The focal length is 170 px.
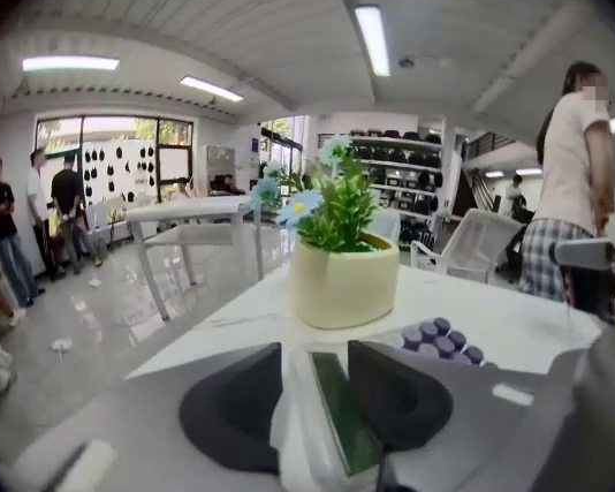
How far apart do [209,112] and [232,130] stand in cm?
89.0

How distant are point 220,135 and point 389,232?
4.99 m

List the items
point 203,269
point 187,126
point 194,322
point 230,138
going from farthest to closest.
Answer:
point 230,138 → point 187,126 → point 203,269 → point 194,322

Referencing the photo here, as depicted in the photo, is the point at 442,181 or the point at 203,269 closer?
the point at 203,269

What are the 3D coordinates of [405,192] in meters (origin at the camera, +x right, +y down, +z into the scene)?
(1.868, -1.046, 2.993)

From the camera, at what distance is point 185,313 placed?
3.693ft

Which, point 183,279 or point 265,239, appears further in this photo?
point 265,239

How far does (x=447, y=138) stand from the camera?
8.005 ft

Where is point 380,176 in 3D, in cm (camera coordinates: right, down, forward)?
(136.3, -132.8, 303.0)

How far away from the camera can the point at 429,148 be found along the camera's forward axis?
253.1 centimetres

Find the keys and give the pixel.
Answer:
(442,341)

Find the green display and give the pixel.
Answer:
(346, 415)

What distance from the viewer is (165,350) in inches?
5.45

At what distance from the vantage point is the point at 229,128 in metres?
4.35

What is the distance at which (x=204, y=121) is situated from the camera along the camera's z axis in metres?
3.66

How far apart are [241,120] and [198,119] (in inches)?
46.51

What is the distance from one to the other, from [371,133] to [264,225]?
291.1 centimetres

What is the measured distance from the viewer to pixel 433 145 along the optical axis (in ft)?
7.94

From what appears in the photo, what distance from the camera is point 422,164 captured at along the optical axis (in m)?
2.67
